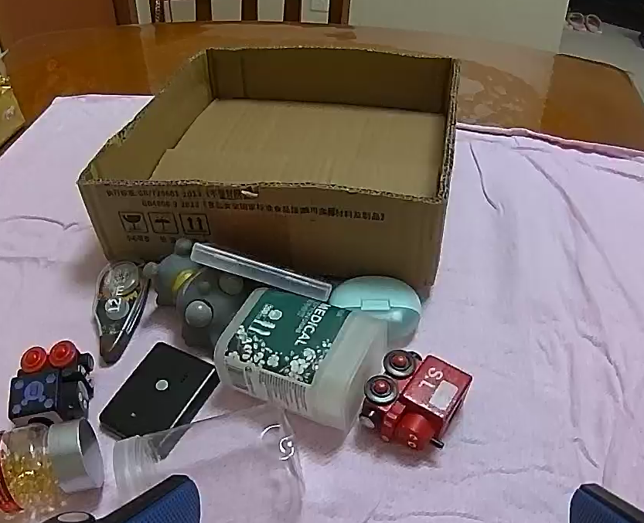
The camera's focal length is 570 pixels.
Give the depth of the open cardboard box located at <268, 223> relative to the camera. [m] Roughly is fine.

Roughly 0.37 m.

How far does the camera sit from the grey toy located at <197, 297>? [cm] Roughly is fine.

The depth is 35 cm.

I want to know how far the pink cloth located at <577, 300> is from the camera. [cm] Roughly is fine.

The depth is 38 cm.

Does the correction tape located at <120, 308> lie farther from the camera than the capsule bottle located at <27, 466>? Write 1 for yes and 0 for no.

1

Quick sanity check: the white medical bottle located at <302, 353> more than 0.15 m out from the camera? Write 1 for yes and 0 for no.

1

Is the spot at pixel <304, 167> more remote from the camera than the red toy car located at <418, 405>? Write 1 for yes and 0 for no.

1

